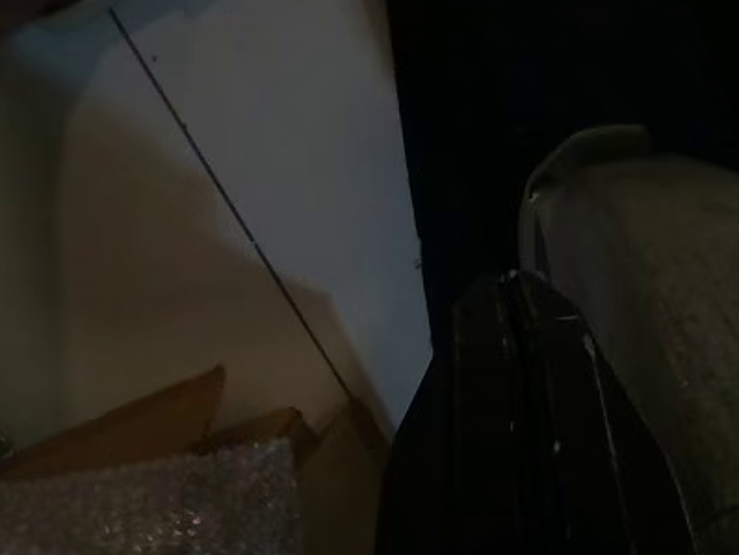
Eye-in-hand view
Is the surface at (91, 284) more remote from the camera than the surface at (661, 240)? True or false?
True
Report the point-to-point distance between the surface at (28, 398) and the surface at (327, 446).
24.1 centimeters
Is the surface at (543, 340) further away from the camera than the surface at (28, 398)? True or false?
False
